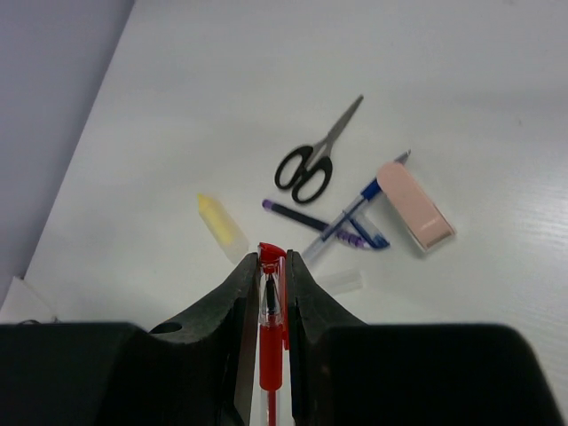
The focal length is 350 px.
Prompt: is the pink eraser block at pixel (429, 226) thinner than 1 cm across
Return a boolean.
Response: False

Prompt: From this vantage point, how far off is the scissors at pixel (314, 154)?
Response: 0.336 m.

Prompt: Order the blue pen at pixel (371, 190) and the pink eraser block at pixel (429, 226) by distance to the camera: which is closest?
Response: The pink eraser block.

